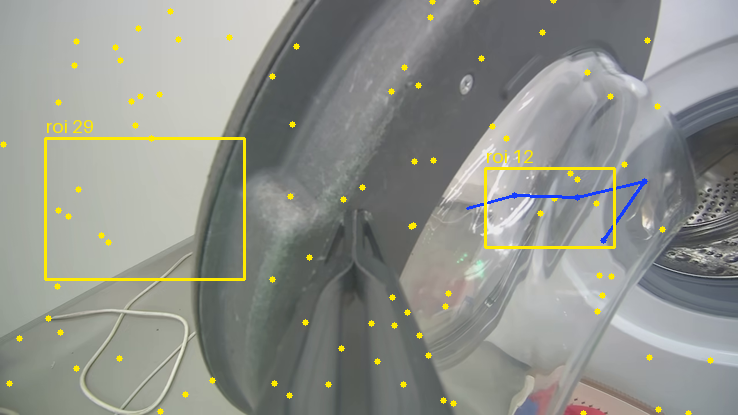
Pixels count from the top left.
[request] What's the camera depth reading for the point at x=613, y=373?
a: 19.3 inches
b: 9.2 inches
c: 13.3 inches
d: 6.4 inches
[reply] a: 19.3 inches
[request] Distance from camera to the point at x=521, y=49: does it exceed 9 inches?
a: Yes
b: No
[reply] b: No
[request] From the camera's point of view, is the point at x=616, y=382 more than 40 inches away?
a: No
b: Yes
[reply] a: No
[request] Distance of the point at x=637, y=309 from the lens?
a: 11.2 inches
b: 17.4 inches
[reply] b: 17.4 inches
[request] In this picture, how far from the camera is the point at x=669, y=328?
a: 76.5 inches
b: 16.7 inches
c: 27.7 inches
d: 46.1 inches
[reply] b: 16.7 inches
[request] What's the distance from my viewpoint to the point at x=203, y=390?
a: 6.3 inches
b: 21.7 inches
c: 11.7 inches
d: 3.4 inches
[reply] b: 21.7 inches
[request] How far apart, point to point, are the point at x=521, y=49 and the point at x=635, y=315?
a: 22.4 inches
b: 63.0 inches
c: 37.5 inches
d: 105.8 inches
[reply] a: 22.4 inches
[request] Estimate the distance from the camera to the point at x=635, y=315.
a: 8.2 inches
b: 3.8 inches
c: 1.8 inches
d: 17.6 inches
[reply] d: 17.6 inches
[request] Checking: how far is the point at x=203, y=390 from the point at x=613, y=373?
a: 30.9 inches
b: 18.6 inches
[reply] a: 30.9 inches
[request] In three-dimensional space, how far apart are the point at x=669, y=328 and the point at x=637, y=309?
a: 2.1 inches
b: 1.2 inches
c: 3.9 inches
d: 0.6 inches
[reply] a: 2.1 inches
